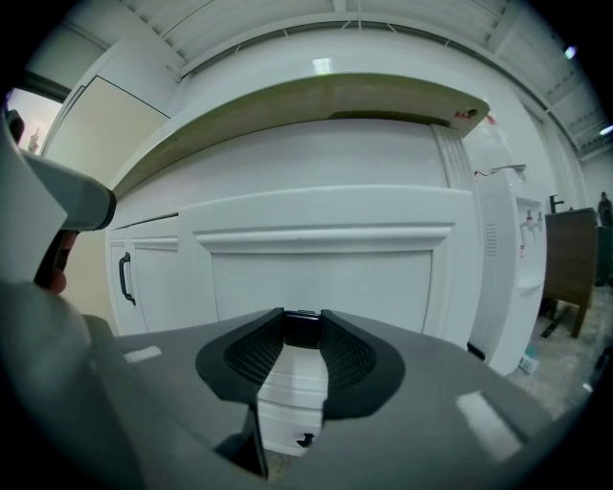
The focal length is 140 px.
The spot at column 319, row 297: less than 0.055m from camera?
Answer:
No.
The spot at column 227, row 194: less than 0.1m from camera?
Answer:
No.
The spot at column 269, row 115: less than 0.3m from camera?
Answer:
Yes.
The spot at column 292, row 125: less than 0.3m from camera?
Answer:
Yes.
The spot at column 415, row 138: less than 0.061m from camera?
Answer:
No.
